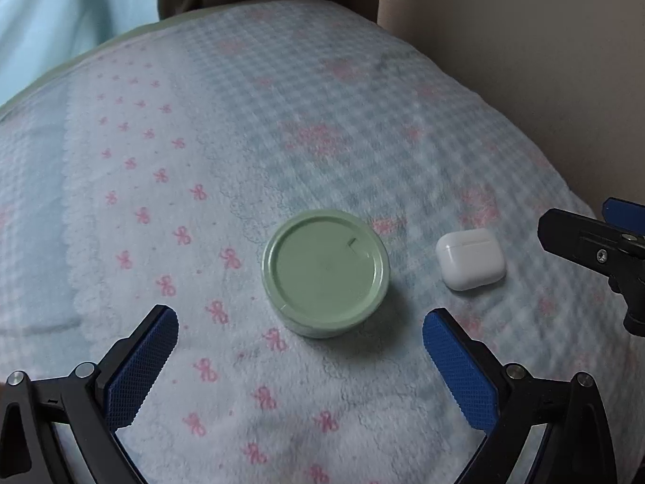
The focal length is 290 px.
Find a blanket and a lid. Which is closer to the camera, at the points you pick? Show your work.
Blanket: pixel (255, 149), depth ≈ 23.4 cm
Lid: pixel (325, 268), depth ≈ 15.1 cm
Compare the depths: 15.1 < 23.4
Closer: lid
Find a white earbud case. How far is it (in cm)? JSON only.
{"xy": [470, 259], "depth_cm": 17.6}
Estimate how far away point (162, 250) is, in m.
0.188
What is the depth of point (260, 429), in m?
0.139
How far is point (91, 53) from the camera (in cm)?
33.1
